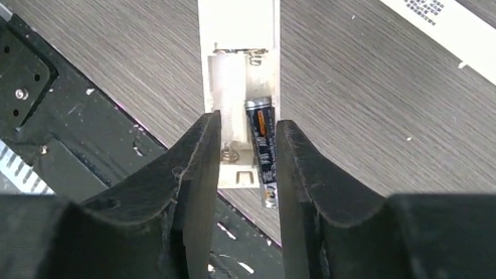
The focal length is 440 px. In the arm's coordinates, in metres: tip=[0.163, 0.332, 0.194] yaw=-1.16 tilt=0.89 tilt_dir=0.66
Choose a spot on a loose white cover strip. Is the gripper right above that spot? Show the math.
Loose white cover strip: pixel (475, 41)
Where the gripper would land: (258, 121)
Error right in the image ≈ 0.104 m
Error up in the image ≈ 0.039 m
Image right, in the arm's axes = (cos(yaw), sin(yaw)) = (cos(-1.16), sin(-1.16)) = (0.399, -0.917)
Image up, in the arm's axes = (-sin(yaw), cos(yaw)) = (0.917, 0.399)
Move = error right * image right + error up * image up = 0.104 * (0.399, -0.917) + 0.039 * (0.917, 0.399) = (0.077, -0.080) m
Target = tip + move = (0.163, 0.332) + (0.077, -0.080) = (0.240, 0.252) m
Distance to move = sqrt(0.077^2 + (-0.080)^2) = 0.111 m
Lined up (within 0.02 m)? 0.111 >= 0.02, so no
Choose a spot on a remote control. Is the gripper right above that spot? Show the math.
Remote control: pixel (238, 21)
Where the gripper would land: (258, 121)
Error right in the image ≈ -0.005 m
Error up in the image ≈ 0.037 m
Image right, in the arm's axes = (cos(yaw), sin(yaw)) = (cos(-1.16), sin(-1.16)) = (0.399, -0.917)
Image up, in the arm's axes = (-sin(yaw), cos(yaw)) = (0.917, 0.399)
Move = error right * image right + error up * image up = -0.005 * (0.399, -0.917) + 0.037 * (0.917, 0.399) = (0.032, 0.019) m
Target = tip + move = (0.163, 0.332) + (0.032, 0.019) = (0.195, 0.351) m
Distance to move = sqrt(0.032^2 + 0.019^2) = 0.037 m
Lined up (within 0.02 m)? 0.037 >= 0.02, so no
